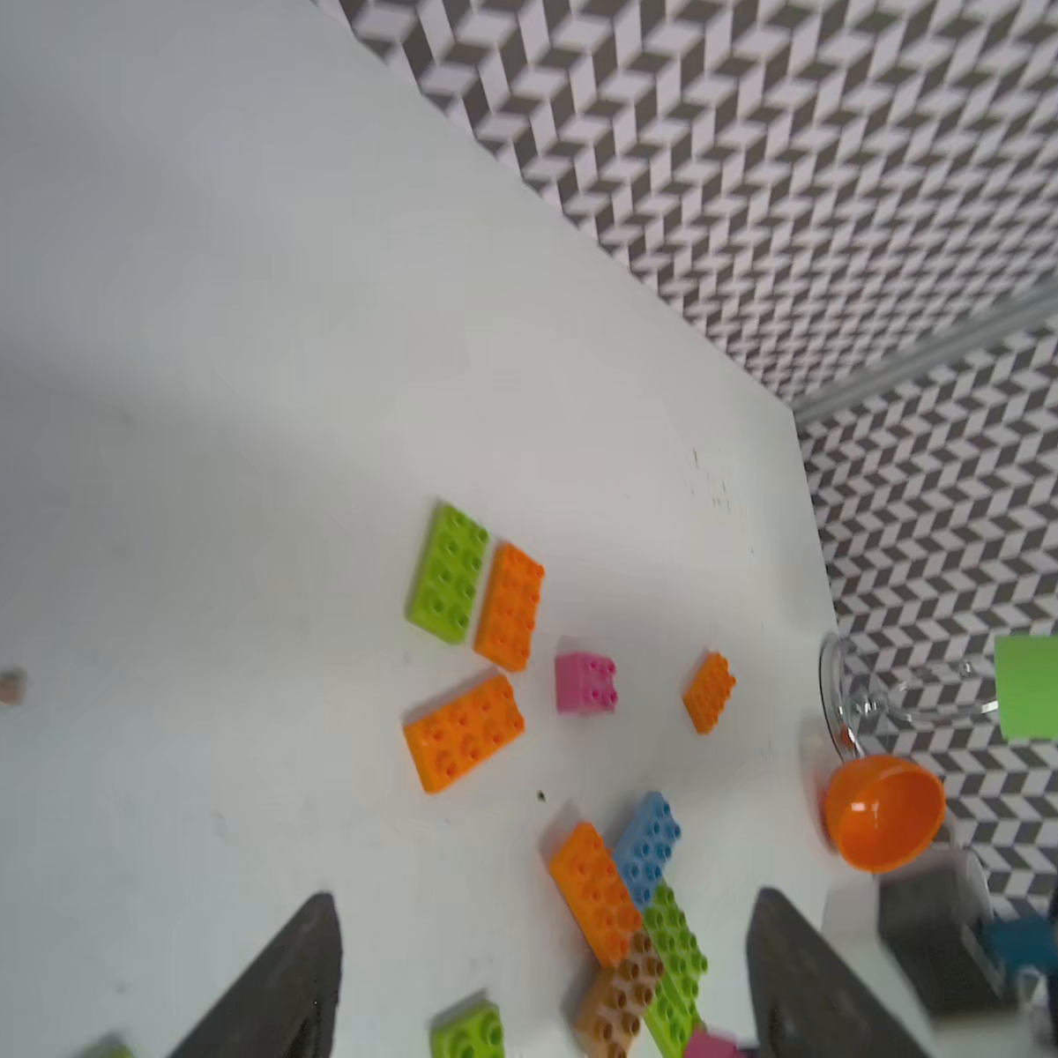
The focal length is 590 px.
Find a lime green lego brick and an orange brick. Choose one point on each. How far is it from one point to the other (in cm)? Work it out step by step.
Lime green lego brick: at (443, 592), depth ≈ 30.2 cm
Orange brick: at (473, 725), depth ≈ 29.6 cm
Gap in the image plane ≈ 6.3 cm
Depth gap = 30.2 − 29.6 = 0.6 cm
Straight-line distance = √(gap in the image plane² + depth gap²) = √(6.3² + 0.6²) = 6.3 cm
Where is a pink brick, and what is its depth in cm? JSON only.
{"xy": [584, 674], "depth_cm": 35.2}
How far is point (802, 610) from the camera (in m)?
0.667
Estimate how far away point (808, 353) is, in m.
0.743
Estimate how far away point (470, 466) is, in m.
0.352
